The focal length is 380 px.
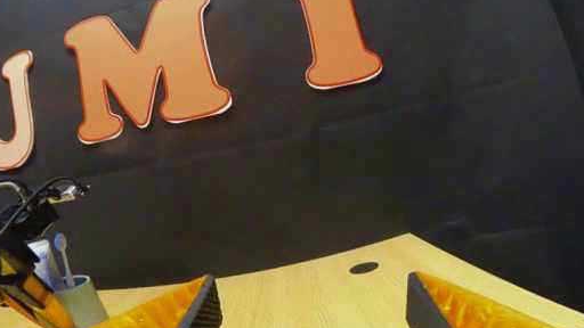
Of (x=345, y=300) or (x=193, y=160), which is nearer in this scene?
(x=345, y=300)

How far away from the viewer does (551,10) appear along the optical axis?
63.2cm

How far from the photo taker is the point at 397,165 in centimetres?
70.9

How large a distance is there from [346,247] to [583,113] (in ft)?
2.074

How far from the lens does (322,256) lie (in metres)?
0.721

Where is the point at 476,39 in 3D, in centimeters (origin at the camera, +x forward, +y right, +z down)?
(66.4, 37.8, -28.7)

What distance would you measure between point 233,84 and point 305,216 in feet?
1.034

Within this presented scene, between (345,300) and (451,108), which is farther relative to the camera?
(451,108)

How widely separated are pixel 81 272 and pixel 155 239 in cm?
22.3

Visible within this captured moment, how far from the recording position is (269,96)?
68.9 centimetres

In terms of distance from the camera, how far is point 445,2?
0.670 m

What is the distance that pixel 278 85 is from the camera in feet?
2.256

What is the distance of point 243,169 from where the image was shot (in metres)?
0.700

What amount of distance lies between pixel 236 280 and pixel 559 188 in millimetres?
716

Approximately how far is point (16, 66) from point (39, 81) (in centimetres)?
10.0

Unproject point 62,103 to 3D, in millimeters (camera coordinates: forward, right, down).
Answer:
(699, -501, -146)

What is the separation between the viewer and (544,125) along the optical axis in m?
0.667

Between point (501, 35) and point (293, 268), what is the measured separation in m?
0.682

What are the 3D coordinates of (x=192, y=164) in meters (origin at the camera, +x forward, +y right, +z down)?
(0.698, -0.189, 0.001)

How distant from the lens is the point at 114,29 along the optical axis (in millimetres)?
677
